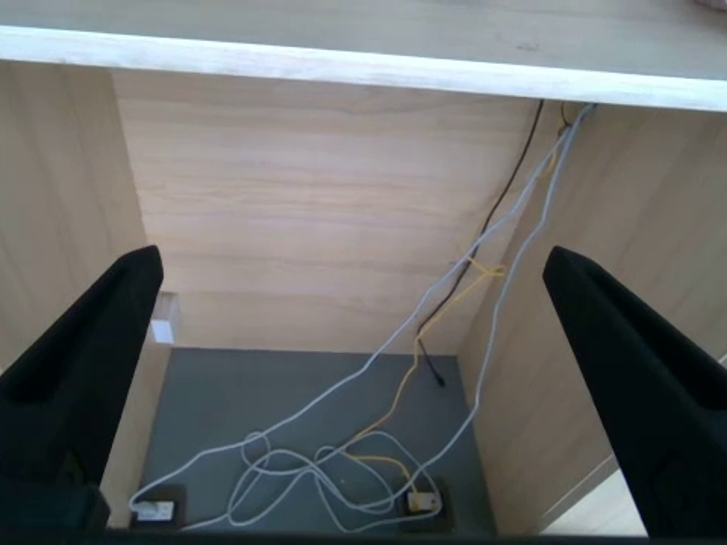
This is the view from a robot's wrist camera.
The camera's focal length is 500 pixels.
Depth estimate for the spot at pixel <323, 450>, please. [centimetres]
~105.7 centimetres.
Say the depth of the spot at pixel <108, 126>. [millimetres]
~696 millimetres.
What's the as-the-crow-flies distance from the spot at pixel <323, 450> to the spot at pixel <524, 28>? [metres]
~0.928 metres.
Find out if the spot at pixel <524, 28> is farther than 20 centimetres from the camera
Yes.
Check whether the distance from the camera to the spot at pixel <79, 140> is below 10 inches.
No.
